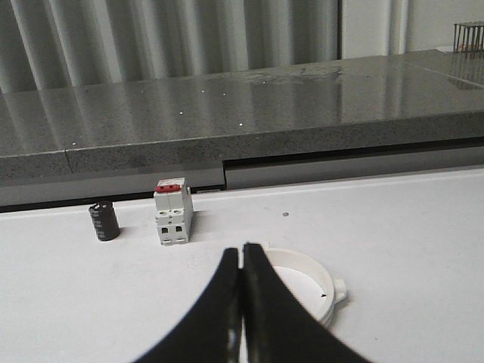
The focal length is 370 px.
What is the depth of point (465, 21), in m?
1.050
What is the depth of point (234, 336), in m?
0.070
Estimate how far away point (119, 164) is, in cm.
56.0
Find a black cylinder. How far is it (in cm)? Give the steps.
Pixel: (104, 221)
Edge pixels: (99, 202), (110, 240)
Size in the image = √((110 - 99)² + (240 - 202)²) = 40 px
Actual size ≈ 5.3 cm
Depth = focal length · actual size / size in the image = 370 · 5.3 / 40 = 49.0 cm
